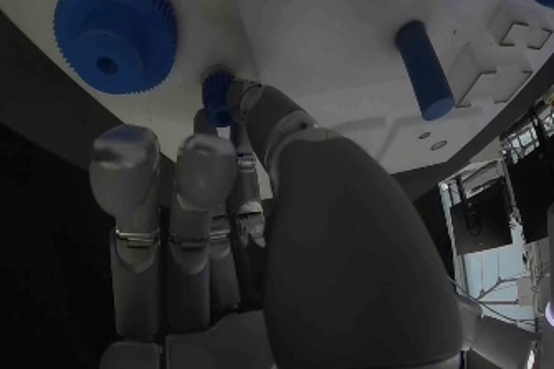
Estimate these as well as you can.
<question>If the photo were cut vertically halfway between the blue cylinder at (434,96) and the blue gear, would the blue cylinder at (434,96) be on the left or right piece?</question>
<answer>Right</answer>
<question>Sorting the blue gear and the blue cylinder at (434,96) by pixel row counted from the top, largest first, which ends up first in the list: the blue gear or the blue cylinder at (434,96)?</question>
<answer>The blue cylinder</answer>
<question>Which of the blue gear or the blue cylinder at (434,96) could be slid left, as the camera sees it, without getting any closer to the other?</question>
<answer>The blue gear</answer>
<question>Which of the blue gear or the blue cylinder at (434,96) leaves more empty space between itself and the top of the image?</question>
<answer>The blue cylinder</answer>
